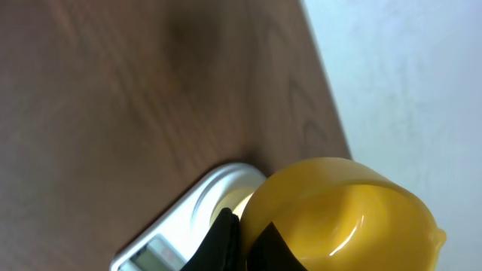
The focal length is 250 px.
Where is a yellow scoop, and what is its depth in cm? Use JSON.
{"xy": [355, 224], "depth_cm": 11.1}
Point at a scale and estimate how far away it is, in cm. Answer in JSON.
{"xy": [163, 248], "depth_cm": 29.5}
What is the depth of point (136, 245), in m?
0.276
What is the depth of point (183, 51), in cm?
30.1
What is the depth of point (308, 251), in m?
0.117
